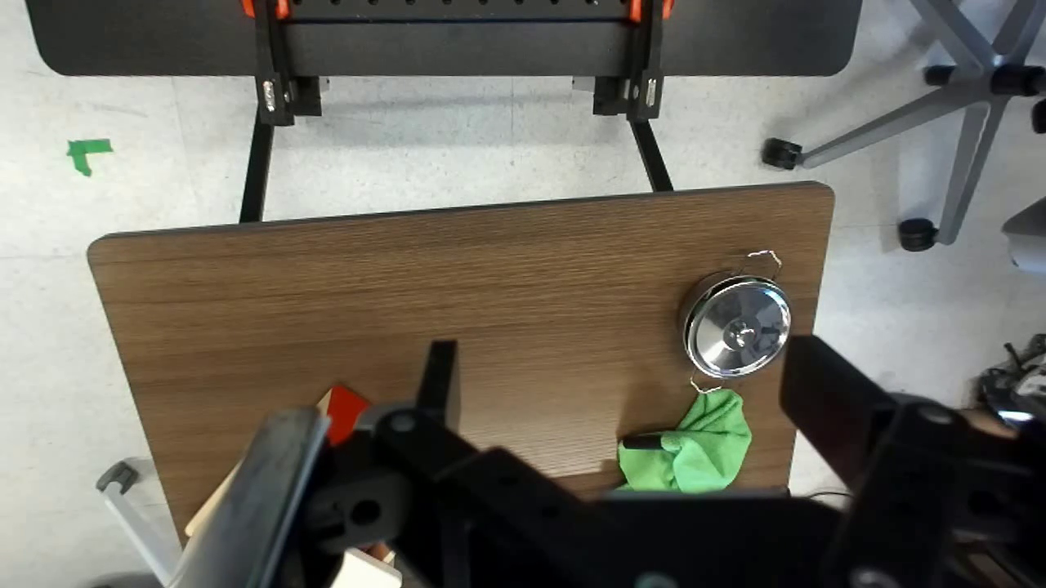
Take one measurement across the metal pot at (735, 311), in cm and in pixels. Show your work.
Real span ~ 9.8 cm
Edges: (682, 331), (789, 309)
Span in pixels = sqrt((789 - 682)**2 + (331 - 309)**2) = 109 px
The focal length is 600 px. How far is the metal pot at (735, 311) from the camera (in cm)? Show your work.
Distance = focal length * real span / span in pixels = 600 * 9.8 / 109 = 53.9 cm
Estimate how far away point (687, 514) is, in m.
0.092
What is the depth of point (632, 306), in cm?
55.0
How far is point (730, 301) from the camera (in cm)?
53.2
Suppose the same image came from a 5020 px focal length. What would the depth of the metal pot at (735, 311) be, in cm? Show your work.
Distance = focal length * real span / span in pixels = 5020 * 9.8 / 109 = 451.3 cm
